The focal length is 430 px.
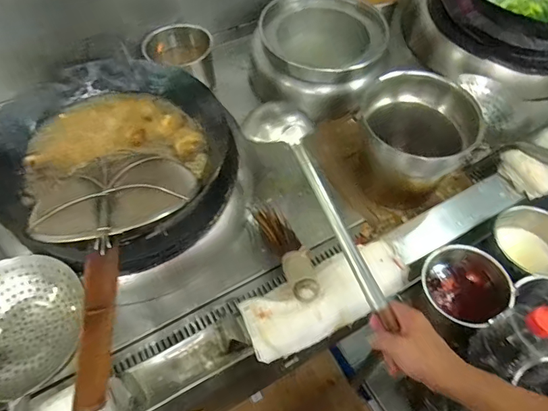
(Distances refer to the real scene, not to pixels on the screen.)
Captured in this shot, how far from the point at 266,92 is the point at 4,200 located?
67.9 cm

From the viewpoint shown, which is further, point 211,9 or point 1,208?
point 211,9

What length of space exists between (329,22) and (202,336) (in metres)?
0.870

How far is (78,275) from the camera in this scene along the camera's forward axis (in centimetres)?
81.3

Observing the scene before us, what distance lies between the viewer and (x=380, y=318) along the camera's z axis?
0.646 m

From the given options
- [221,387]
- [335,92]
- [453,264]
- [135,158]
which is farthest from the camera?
[221,387]

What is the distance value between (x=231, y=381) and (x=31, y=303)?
35.84 inches

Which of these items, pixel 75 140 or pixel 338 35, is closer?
pixel 75 140

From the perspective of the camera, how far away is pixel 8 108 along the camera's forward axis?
0.841 m

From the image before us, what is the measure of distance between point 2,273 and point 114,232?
0.268 metres

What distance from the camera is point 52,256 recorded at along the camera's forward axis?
0.802 m

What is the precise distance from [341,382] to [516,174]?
96.2 cm

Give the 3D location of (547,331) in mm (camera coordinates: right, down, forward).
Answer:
(362, 166, 567)

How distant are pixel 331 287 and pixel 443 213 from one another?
0.329 metres

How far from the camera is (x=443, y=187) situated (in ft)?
3.323

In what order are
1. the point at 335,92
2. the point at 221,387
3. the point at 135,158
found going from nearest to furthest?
the point at 135,158 → the point at 335,92 → the point at 221,387

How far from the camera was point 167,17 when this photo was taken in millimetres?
1336

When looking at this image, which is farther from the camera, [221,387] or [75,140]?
[221,387]

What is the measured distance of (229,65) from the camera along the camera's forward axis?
1274 mm

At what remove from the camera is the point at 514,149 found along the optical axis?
0.991m

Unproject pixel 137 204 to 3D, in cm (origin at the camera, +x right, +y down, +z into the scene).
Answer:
(-21.8, -0.1, 70.1)

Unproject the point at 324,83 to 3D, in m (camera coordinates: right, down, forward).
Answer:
(0.134, -0.321, 1.130)

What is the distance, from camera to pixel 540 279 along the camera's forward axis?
2.624 feet
